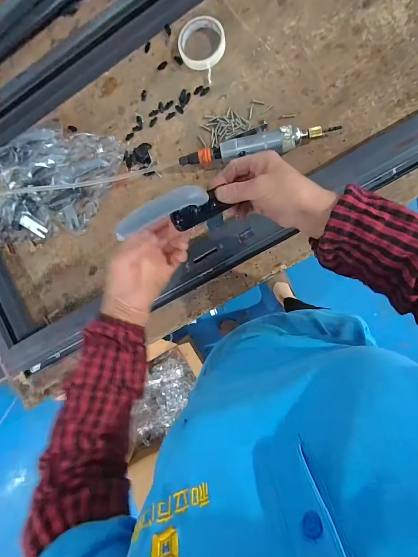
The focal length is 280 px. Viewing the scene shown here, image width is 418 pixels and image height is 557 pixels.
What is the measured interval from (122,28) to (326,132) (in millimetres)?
456

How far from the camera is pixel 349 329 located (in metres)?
0.411

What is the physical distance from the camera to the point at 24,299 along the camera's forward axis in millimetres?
644

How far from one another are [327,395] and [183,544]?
145 mm

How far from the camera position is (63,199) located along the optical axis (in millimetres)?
601

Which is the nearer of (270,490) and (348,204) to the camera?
(270,490)

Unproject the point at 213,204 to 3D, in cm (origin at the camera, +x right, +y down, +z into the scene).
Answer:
(0.6, -9.1, 34.8)

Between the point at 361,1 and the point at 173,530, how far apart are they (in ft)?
2.625

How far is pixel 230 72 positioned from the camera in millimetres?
549

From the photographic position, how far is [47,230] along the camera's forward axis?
2.022 ft

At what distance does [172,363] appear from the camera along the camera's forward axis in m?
1.183

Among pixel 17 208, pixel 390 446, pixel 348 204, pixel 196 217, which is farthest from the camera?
pixel 17 208

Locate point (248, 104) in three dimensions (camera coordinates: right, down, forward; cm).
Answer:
(7.6, -33.6, 54.3)

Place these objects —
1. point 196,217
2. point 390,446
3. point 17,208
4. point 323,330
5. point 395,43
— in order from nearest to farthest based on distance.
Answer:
1. point 390,446
2. point 196,217
3. point 323,330
4. point 395,43
5. point 17,208

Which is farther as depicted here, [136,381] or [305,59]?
[305,59]

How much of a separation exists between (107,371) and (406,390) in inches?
12.25

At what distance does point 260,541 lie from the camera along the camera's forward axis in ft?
0.555

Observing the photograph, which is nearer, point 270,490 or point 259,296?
point 270,490

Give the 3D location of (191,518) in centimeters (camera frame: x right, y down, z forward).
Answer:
(-1.2, 16.4, 19.1)

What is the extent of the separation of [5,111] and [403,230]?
756 millimetres

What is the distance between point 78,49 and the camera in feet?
1.885

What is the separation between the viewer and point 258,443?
8.76 inches

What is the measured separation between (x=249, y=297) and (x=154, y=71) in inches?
38.36
